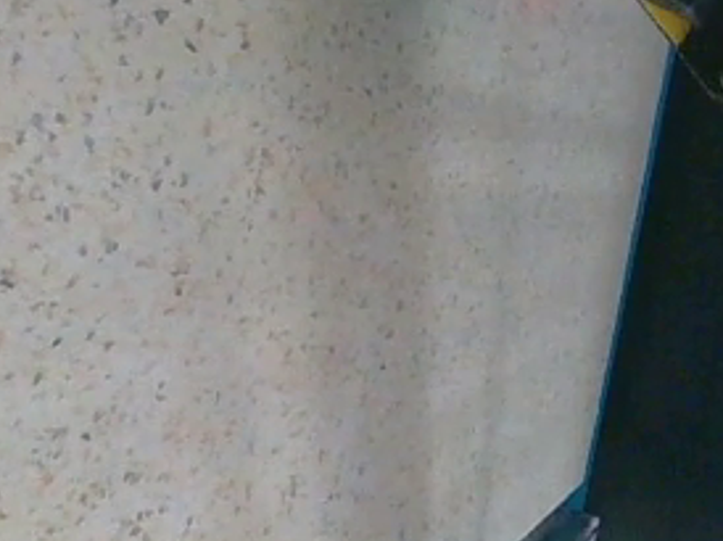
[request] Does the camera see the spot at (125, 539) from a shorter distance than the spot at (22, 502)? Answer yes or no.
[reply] no
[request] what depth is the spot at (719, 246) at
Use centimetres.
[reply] roughly 68.6 centimeters
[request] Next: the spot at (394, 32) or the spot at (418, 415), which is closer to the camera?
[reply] the spot at (394, 32)
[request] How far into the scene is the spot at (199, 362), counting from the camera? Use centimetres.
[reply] roughly 24.9 centimeters
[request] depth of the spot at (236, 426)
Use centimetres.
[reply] roughly 26.9 centimeters
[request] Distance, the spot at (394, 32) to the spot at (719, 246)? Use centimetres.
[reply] roughly 44.0 centimeters
